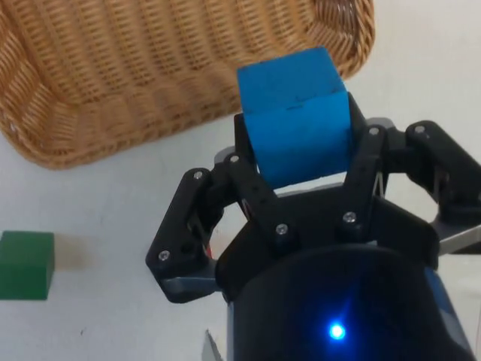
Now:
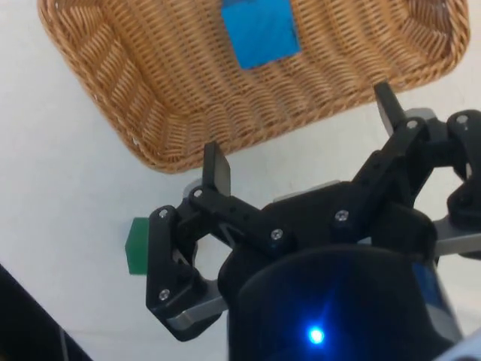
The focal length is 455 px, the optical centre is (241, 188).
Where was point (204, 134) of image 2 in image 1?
[99, 126]
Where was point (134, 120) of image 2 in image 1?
[14, 101]
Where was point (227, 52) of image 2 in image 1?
[129, 34]
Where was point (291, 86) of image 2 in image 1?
[198, 79]
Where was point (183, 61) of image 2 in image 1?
[76, 39]
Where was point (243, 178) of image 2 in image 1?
[139, 182]
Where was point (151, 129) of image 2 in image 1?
[34, 115]
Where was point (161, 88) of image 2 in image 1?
[48, 69]
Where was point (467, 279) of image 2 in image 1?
hidden
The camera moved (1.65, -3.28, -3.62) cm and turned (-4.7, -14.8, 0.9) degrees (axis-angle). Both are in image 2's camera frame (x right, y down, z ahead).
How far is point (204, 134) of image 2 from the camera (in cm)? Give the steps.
Same point in image 1: (99, 126)
Lens distortion: small
Without the rotation = (99, 126) rotated by (4.7, 14.8, -0.9) degrees = (219, 92)
Shift in y = 92 - 134 = -42 px
Pixels from centre = 92 - 188 = -96 px
Depth = (focal length × move down - pixels from centre × move ahead) / shift = (455 × (-3.28) - (-96) × (-3.62)) / (-42) = (-1492.4 - 347.52) / (-42) = -1839.92 / (-42) = 43.8 cm
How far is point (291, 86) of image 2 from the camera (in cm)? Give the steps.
Same point in image 1: (198, 79)
Lens distortion: small
Without the rotation = (198, 79) rotated by (4.7, 14.8, -0.9) degrees = (315, 37)
Shift in y = 37 - 86 = -49 px
Pixels from centre = 37 - 188 = -151 px
Depth = (focal length × move down - pixels from centre × move ahead) / shift = (455 × (-3.28) - (-151) × (-3.62)) / (-49) = (-1492.4 - 546.62) / (-49) = -2039.02 / (-49) = 41.6 cm
